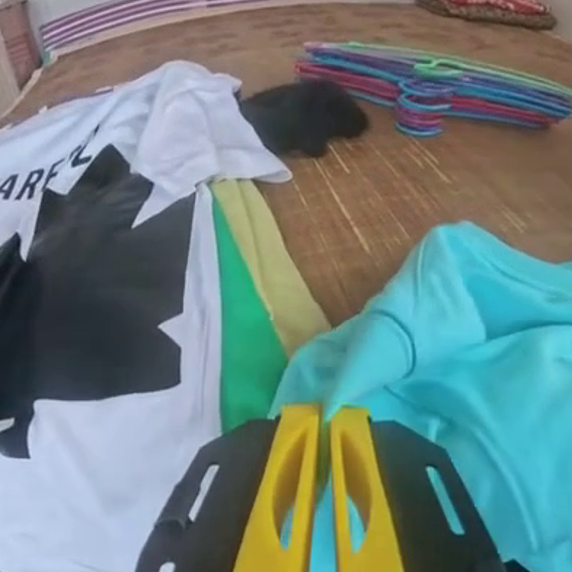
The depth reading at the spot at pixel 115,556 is 19.4 centimeters.
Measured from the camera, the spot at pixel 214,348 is 24.7 centimeters away.
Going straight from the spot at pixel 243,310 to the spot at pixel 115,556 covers 18.0 centimeters.
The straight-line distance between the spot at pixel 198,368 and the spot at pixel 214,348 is 1.9 centimeters.
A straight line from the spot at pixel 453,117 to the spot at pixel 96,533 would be 77.6 centimeters long.
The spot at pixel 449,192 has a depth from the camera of 48.4 centimeters.
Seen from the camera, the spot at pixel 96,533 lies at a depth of 19.4 centimeters.
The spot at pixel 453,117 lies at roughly 68.5 centimeters from the camera.
